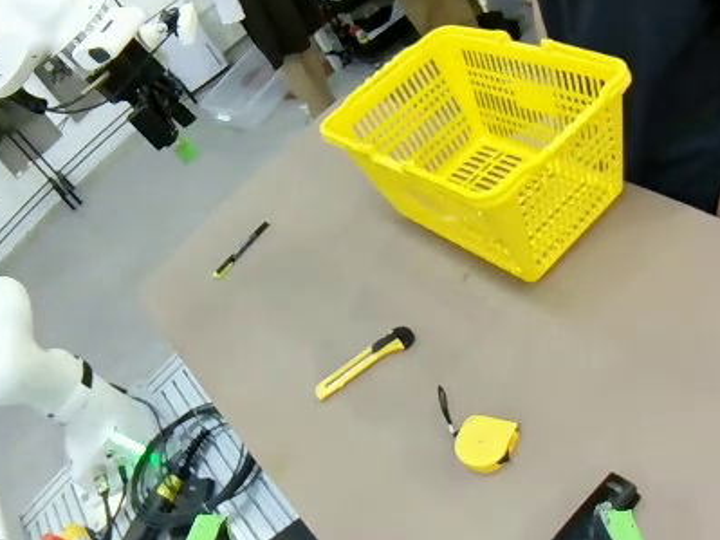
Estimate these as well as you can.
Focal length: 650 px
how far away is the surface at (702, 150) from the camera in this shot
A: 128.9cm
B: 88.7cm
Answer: B: 88.7cm
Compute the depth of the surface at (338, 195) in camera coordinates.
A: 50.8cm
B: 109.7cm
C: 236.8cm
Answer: B: 109.7cm
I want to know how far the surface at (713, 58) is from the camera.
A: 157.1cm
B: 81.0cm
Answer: B: 81.0cm
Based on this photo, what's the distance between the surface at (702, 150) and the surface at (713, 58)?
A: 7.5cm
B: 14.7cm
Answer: B: 14.7cm
